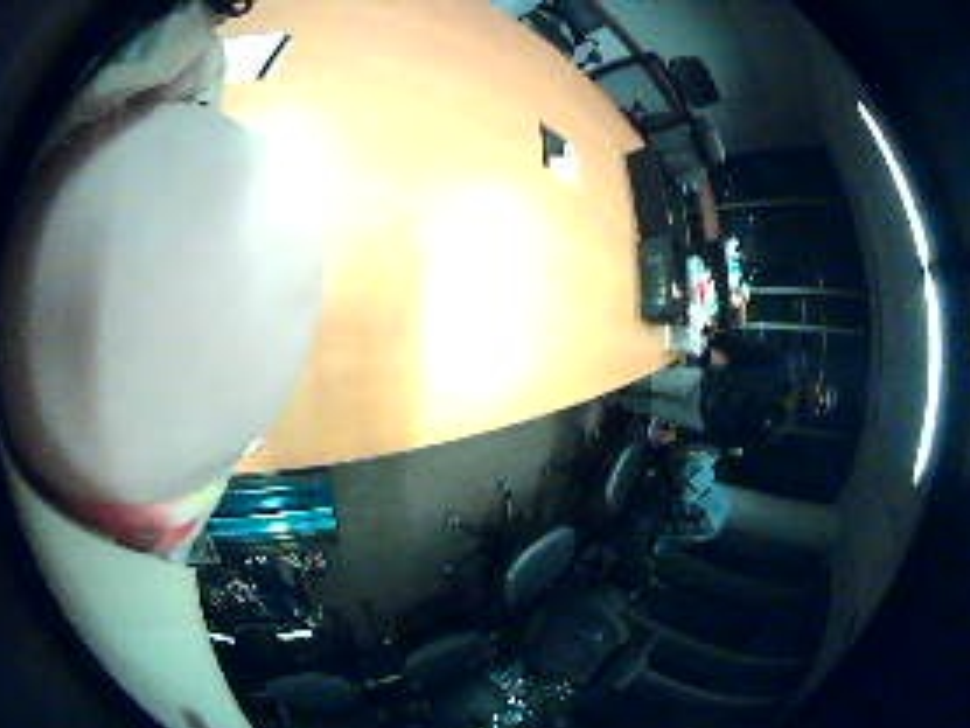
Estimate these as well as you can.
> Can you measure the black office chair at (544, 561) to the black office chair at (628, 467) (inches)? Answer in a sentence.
Going straight from the black office chair at (544, 561) to the black office chair at (628, 467) covers 35.8 inches.
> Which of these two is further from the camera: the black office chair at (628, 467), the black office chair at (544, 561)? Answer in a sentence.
In terms of distance to the camera, between the black office chair at (628, 467) and the black office chair at (544, 561) the larger belongs to the black office chair at (628, 467).
